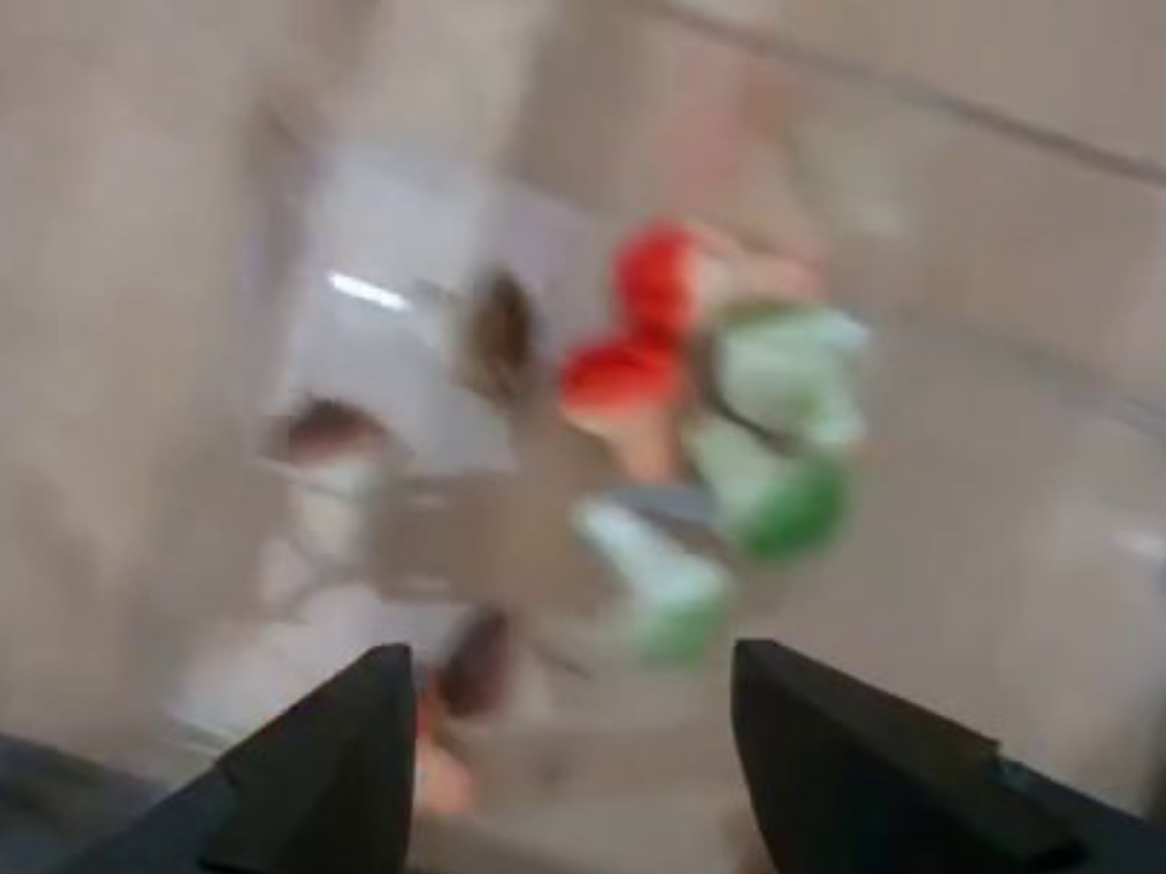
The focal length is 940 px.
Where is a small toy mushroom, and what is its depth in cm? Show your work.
Pixel: (624, 376)
Edges: (621, 333), (621, 468)
Span in the image = 468 − 333 = 135 px
Physical span ≈ 2.9 cm
Distance from the camera = focal length × physical span / span in the image = 940 × 2.9 / 135 = 20.2 cm
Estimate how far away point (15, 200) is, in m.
0.218
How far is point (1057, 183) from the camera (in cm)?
19.9
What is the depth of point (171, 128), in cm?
21.3
